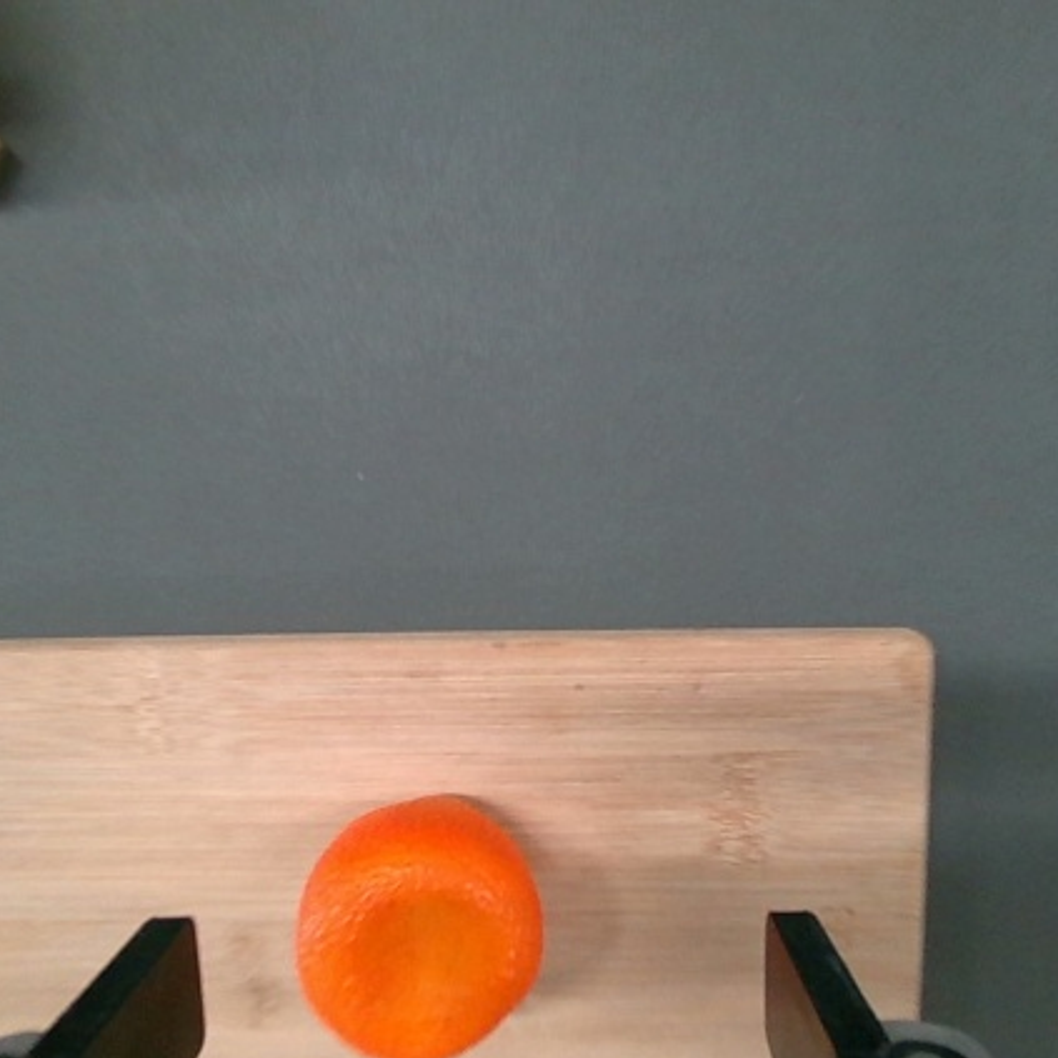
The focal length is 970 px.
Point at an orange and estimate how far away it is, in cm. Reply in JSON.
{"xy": [421, 939], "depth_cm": 25.9}
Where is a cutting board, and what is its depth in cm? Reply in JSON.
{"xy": [699, 781], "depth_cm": 29.7}
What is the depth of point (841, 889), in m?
0.300
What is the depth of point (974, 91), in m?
0.275
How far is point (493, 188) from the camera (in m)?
0.287
